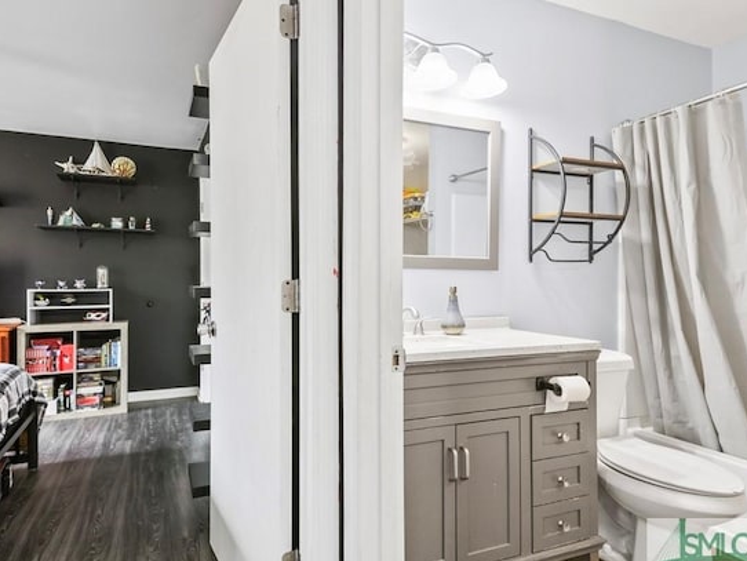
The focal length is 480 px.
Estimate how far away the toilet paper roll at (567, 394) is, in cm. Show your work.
Edge pixels: (545, 394), (590, 394)
Physical size: about 15.0 cm
Size in pixels = 590 - 545 = 45 px
Depth = focal length * physical size / size in pixels = 480 * 15.0 / 45 = 160.0 cm
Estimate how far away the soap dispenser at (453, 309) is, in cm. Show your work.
Edge pixels: (456, 286), (446, 334)
Physical size: about 20.1 cm
Size in pixels = sqrt((456 - 446)^2 + (334 - 286)^2) = 49 px
Depth = focal length * physical size / size in pixels = 480 * 20.1 / 49 = 196.9 cm
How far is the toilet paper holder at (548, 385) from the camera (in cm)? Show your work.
Edge pixels: (535, 382), (562, 389)
Physical size: about 9.4 cm
Size in pixels = sqrt((562 - 535)^2 + (389 - 382)^2) = 28 px
Depth = focal length * physical size / size in pixels = 480 * 9.4 / 28 = 161.1 cm
